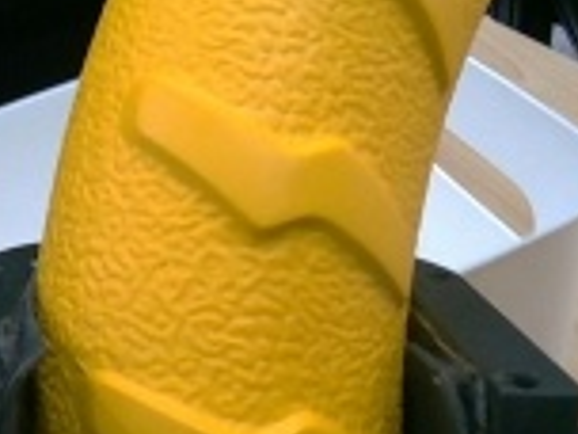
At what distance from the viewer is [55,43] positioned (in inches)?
54.98

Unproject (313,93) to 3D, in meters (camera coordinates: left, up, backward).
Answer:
(-0.002, 0.011, -0.075)

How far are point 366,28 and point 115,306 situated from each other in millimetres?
34

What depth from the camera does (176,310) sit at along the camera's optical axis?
7.3cm

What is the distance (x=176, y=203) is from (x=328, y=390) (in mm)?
22

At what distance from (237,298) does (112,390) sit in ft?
0.05

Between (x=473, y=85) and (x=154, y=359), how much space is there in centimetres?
29.2

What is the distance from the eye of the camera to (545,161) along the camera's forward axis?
0.32 meters

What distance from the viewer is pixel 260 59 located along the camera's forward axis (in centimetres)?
7.5

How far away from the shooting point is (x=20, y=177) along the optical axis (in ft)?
1.21

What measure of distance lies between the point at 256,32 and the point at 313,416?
35 millimetres

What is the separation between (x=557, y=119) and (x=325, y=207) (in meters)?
0.25

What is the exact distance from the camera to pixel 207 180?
0.241 feet

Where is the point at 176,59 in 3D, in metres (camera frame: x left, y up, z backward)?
(0.010, 0.014, -0.074)

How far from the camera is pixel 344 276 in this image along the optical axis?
0.08 m

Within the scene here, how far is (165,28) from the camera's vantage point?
0.247 feet

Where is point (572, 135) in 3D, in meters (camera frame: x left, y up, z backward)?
(-0.092, 0.027, -0.301)

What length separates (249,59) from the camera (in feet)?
0.24
